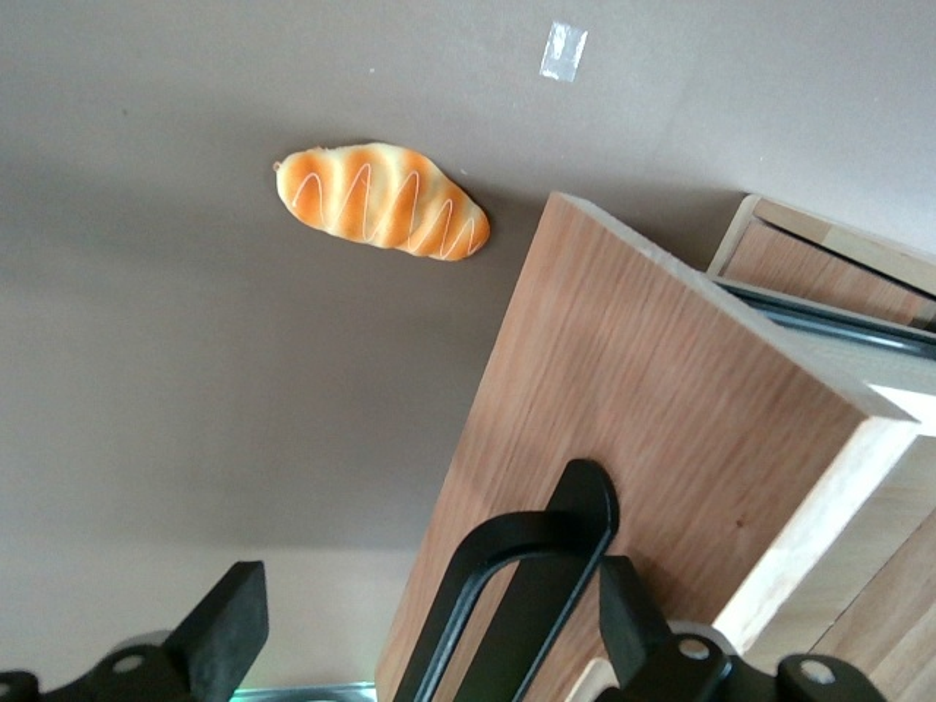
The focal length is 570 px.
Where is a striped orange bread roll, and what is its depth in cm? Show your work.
Position in the image: (382, 196)
Endpoints: (277, 171), (485, 218)
Span in pixels = √((485 - 277)² + (218 - 171)²) = 213 px
Physical span ≈ 12.9 cm
Distance from the camera = focal length × physical span / span in pixels = 570 × 12.9 / 213 = 34.5 cm
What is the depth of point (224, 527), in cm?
46.6
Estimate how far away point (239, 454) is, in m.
0.434
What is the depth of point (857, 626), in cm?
36.5
